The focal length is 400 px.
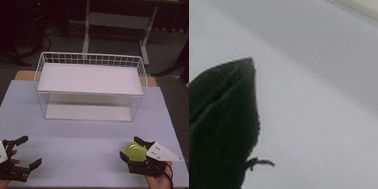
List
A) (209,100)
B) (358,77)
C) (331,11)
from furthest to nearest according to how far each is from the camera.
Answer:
(331,11) → (358,77) → (209,100)

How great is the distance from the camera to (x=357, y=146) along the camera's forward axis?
24.5cm

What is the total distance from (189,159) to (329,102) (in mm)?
214

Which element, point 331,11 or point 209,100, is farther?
point 331,11

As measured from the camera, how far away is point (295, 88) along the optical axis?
0.967ft

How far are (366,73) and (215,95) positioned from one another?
0.228m

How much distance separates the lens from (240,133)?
0.087 meters

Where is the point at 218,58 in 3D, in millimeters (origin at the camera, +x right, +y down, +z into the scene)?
(-50, -29, 335)

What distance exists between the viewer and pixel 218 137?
79 mm

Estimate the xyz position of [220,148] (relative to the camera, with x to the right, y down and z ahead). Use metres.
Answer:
(-0.011, 0.010, 0.079)

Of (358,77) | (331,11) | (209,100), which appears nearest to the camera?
(209,100)

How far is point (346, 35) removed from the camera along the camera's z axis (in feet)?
1.105

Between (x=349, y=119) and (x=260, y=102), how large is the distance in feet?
0.214

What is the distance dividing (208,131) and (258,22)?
0.303 m

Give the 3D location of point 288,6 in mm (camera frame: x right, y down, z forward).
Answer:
(5, -86, 386)

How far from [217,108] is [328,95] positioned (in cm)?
21.1

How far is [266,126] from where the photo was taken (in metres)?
0.270

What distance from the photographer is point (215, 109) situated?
77mm

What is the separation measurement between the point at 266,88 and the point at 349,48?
7.8cm

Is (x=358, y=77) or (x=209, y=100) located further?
(x=358, y=77)

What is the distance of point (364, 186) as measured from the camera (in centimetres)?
22.3

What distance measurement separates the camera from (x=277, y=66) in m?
0.318
